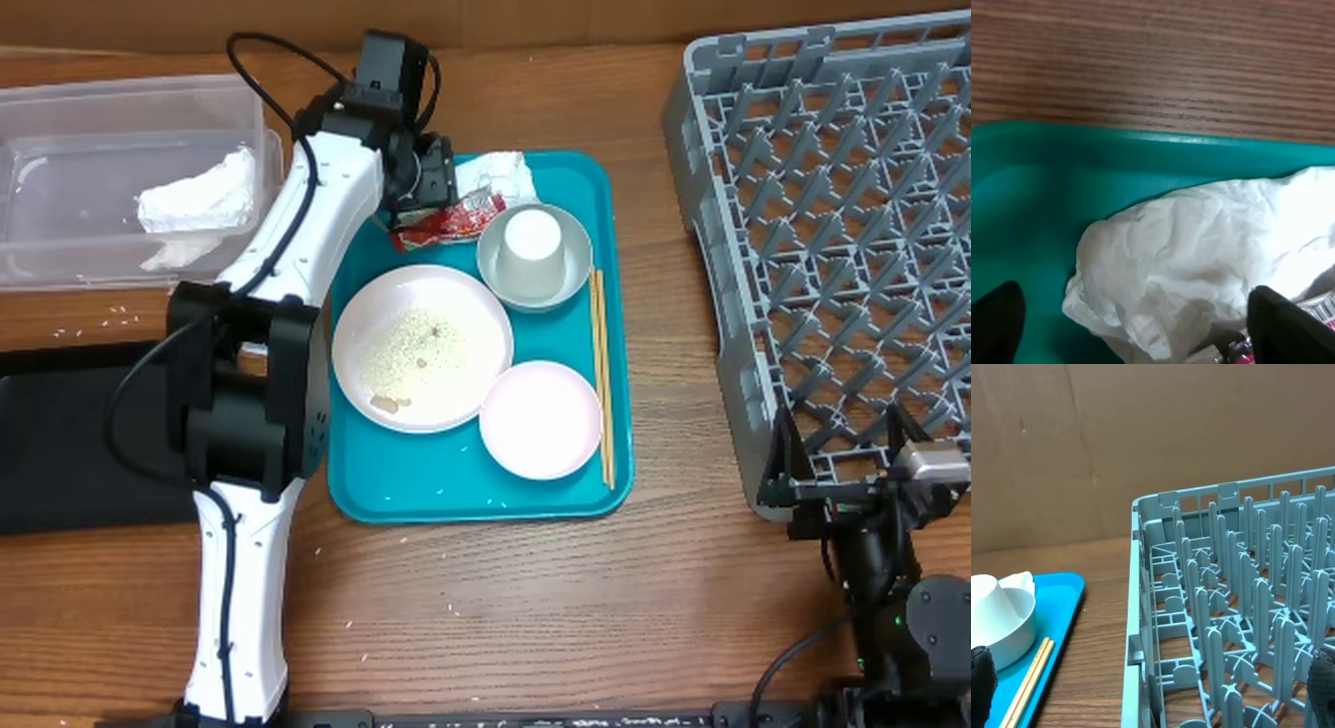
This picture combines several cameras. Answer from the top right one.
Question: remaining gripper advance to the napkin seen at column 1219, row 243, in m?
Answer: Approx. 0.020 m.

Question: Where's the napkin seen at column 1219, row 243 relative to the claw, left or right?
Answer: It's right for the napkin seen at column 1219, row 243.

